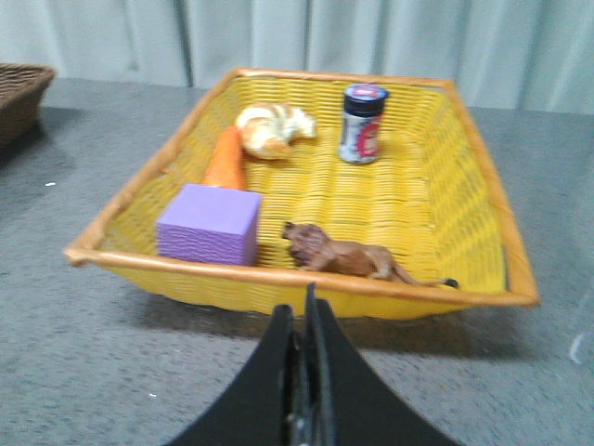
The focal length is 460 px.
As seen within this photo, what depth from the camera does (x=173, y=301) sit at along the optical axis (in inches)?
13.75

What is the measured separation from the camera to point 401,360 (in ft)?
1.001

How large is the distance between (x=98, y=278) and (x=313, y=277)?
19.7 cm

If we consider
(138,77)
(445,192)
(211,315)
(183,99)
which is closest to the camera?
(211,315)

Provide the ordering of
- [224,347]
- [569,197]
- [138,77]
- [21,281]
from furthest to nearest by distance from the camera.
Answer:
[138,77] → [569,197] → [21,281] → [224,347]

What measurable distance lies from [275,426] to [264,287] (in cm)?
21.7

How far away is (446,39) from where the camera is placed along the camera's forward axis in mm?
679

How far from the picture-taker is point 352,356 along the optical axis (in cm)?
8.6

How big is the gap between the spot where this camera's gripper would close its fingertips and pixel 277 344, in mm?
28

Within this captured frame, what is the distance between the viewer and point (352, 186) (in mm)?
490

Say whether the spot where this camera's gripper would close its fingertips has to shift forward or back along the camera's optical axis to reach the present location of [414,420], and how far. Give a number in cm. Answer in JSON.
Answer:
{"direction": "back", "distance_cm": 5.1}

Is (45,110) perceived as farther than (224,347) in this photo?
Yes

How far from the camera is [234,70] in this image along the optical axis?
581mm

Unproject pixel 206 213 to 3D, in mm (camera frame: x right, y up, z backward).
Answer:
(-61, -1, -321)

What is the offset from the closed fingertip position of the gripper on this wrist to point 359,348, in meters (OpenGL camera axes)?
(0.042, -0.061, -0.196)

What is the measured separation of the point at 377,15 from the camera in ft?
2.188

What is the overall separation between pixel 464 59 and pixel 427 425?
0.722 m

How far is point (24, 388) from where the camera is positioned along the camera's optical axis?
283 mm

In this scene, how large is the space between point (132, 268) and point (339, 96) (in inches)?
15.24

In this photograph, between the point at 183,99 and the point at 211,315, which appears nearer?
the point at 211,315

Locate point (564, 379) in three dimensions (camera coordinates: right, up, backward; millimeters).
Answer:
(174, -107, -296)

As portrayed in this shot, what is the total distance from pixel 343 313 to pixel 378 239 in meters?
0.113

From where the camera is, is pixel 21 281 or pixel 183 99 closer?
pixel 21 281

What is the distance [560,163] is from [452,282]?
342 mm

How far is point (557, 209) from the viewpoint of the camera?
0.470m

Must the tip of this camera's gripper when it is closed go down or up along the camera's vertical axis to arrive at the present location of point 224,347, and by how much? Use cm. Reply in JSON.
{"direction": "down", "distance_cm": 6.0}

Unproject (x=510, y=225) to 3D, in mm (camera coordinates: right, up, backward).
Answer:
(152, -9, -324)
